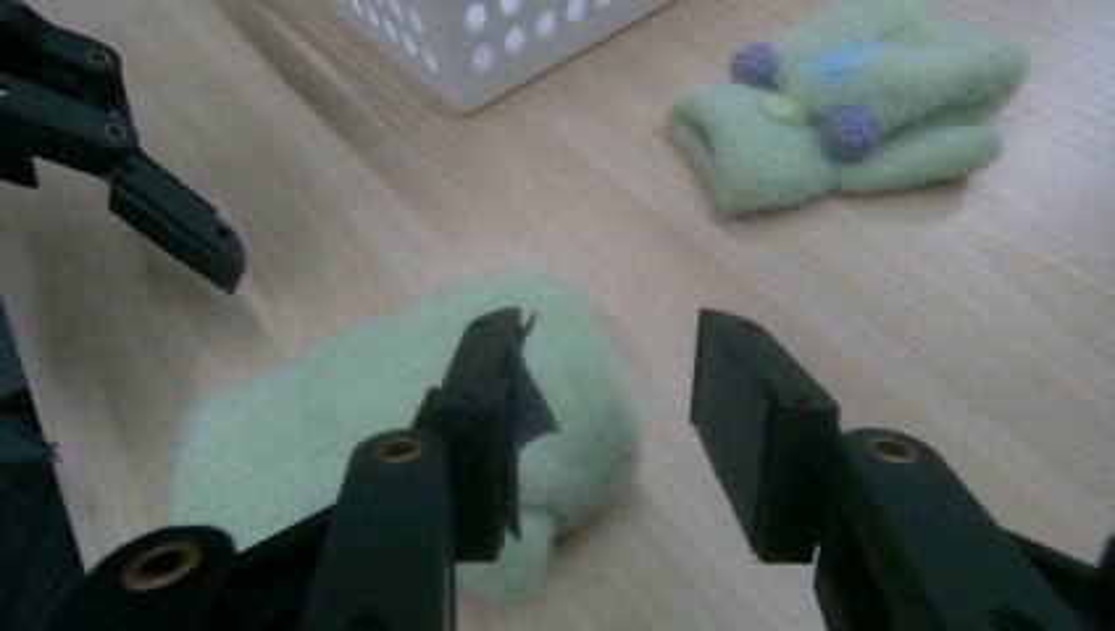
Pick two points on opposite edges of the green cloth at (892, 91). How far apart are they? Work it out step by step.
True size ≈ 12.0 cm
Edges: (669, 128), (1027, 70)
Size in pixels = √((1027 − 669)² + (128 − 70)²) = 363 px
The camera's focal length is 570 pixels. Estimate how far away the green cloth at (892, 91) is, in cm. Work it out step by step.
Depth = focal length × true size / size in pixels = 570 × 12.0 / 363 = 18.8 cm
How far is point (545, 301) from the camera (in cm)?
15.0
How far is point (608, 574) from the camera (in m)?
0.136
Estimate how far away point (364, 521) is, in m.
0.057
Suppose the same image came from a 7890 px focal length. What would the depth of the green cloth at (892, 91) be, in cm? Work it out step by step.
Depth = focal length × true size / size in pixels = 7890 × 12.0 / 363 = 260.8 cm
